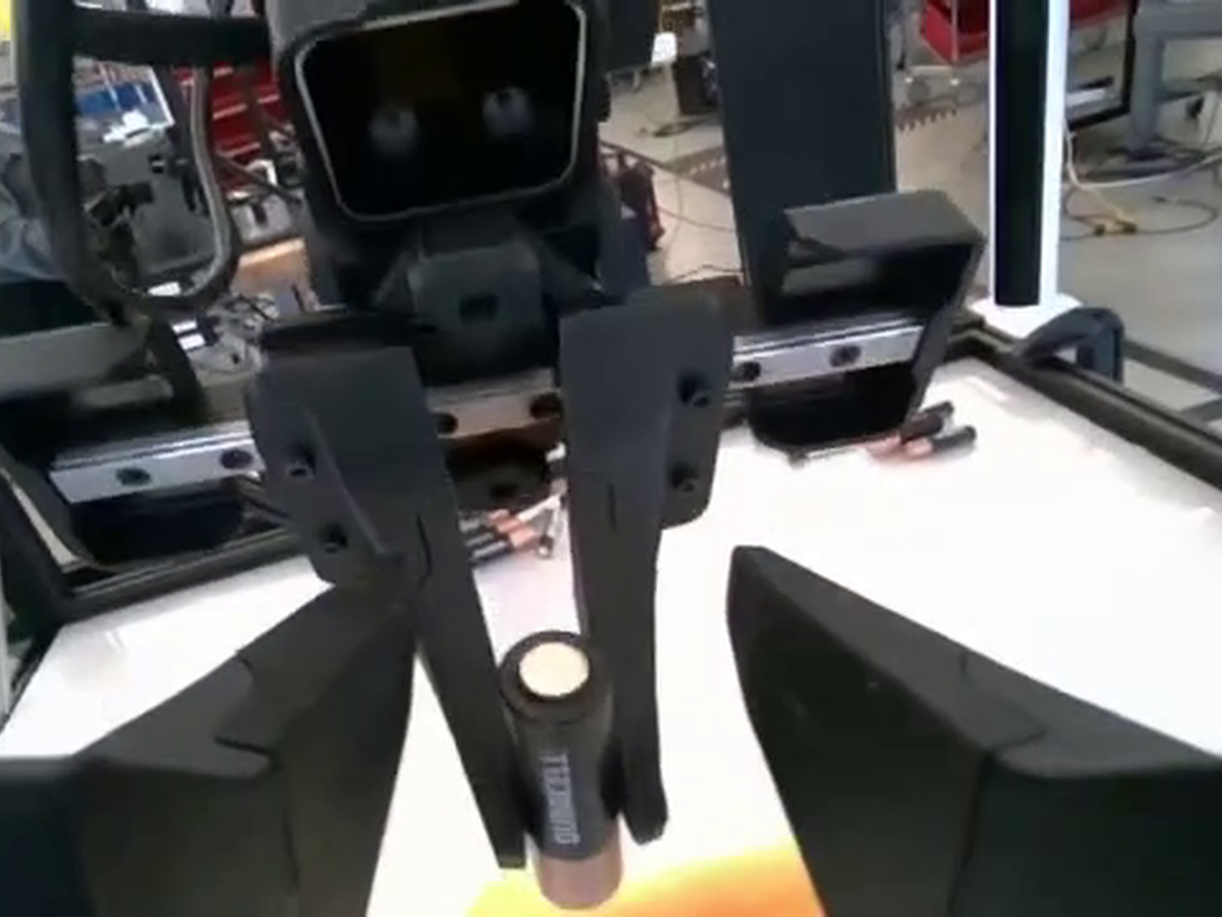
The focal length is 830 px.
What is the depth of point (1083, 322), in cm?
57.6
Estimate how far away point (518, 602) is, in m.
0.505
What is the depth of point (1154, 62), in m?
3.217
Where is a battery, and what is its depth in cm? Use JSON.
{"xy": [553, 678], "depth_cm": 10.2}
